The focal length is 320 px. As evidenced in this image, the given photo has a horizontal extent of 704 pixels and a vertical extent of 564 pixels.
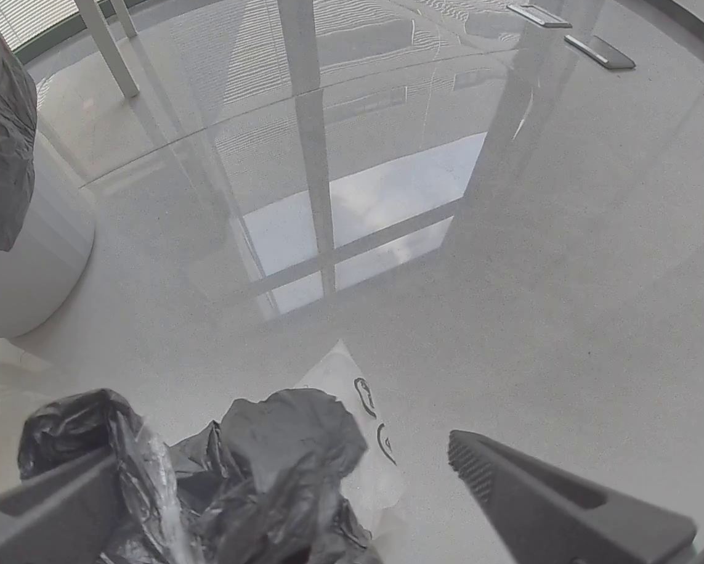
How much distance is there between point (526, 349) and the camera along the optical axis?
0.238m

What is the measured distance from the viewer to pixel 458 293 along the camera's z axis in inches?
10.22

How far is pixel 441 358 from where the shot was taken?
0.236m

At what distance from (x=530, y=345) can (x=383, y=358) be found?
0.392ft

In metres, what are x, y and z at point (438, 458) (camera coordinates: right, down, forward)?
(0.063, 0.121, 0.204)

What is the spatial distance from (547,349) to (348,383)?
0.161 metres

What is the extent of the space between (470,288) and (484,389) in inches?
3.21

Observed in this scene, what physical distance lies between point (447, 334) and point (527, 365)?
0.225 feet

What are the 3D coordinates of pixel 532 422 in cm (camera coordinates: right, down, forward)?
(13.6, 10.2, 21.3)

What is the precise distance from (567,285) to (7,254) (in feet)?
1.555

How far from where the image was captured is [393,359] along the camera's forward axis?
236 mm

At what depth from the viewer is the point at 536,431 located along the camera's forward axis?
21.0 cm

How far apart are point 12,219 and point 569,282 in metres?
0.467

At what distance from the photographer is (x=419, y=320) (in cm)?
25.0

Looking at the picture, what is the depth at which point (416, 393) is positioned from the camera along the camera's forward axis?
224 mm

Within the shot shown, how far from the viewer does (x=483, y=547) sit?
0.175 meters

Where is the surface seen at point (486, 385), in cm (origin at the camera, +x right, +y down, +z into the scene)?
(10.2, 7.6, 22.6)

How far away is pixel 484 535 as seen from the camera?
179mm
